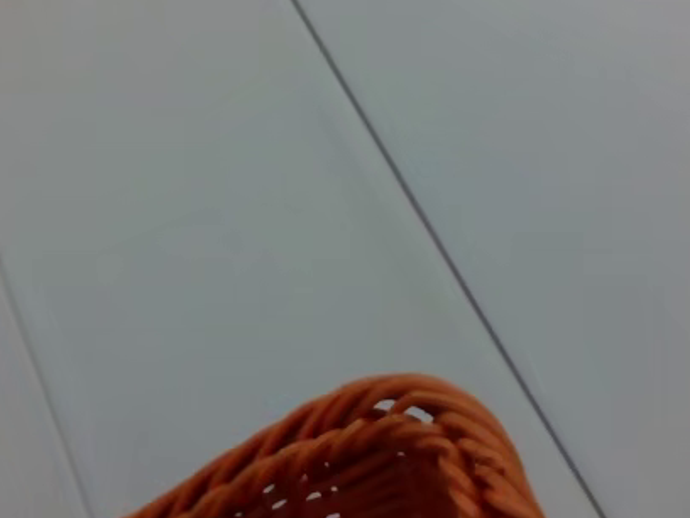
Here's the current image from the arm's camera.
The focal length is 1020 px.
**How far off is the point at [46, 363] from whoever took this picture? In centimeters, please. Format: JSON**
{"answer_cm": 86.9}

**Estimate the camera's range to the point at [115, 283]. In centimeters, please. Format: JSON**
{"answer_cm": 82.9}

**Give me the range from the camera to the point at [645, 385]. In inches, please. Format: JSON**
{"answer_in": 21.9}

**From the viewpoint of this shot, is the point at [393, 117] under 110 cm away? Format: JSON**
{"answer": true}

